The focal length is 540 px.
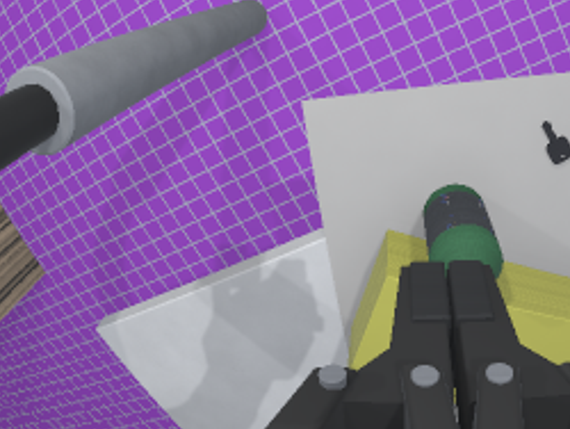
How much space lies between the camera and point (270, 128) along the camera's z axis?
134.9 centimetres

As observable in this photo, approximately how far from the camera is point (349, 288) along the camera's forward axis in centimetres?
53.0

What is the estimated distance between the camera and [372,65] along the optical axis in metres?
1.229

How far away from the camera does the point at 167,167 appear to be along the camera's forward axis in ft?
4.768

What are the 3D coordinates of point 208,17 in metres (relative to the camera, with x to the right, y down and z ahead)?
(-0.140, -0.334, 0.885)

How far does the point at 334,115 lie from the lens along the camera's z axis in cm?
45.4

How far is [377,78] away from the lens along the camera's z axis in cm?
124.1

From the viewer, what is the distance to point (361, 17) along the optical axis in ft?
3.882

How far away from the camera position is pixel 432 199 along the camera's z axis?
1.512ft

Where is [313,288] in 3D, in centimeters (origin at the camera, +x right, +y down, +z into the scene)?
(2.7, 7.4, 53.9)

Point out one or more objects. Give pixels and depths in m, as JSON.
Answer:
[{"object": "bottle", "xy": [461, 229], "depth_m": 0.388}, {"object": "key", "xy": [557, 144], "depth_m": 0.425}]
